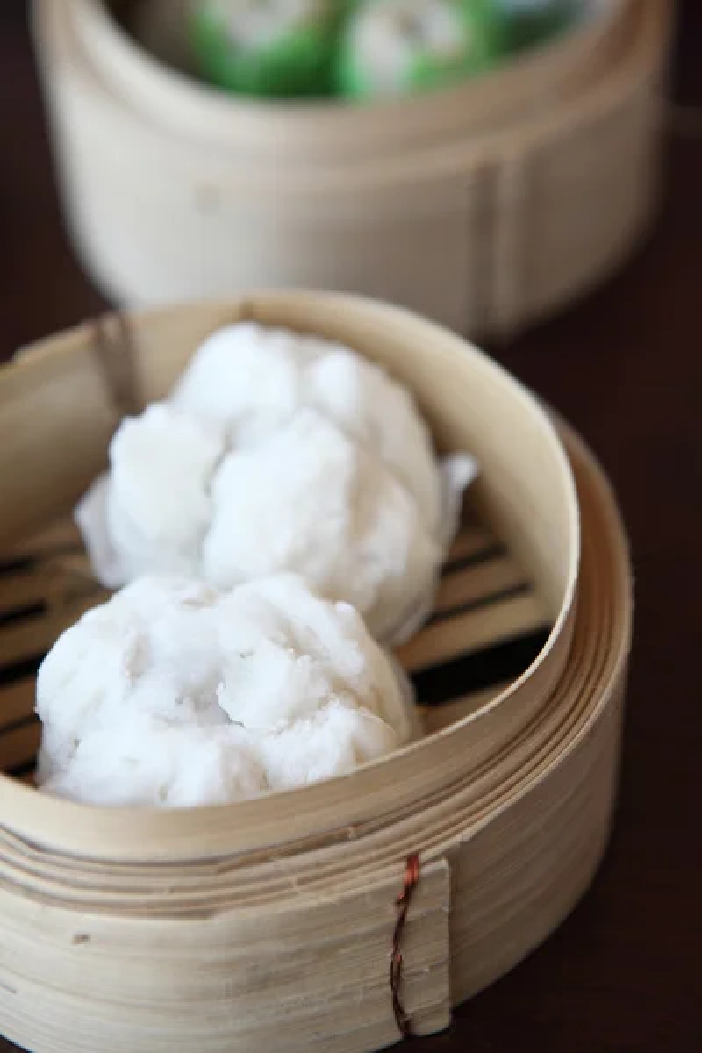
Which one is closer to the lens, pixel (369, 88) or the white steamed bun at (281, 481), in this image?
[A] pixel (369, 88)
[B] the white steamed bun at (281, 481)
[B] the white steamed bun at (281, 481)
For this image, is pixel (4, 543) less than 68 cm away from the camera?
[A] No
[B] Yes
[B] Yes
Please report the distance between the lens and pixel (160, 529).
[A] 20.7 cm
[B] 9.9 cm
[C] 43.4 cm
[C] 43.4 cm
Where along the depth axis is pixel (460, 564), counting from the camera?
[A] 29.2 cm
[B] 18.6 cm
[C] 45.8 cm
[C] 45.8 cm
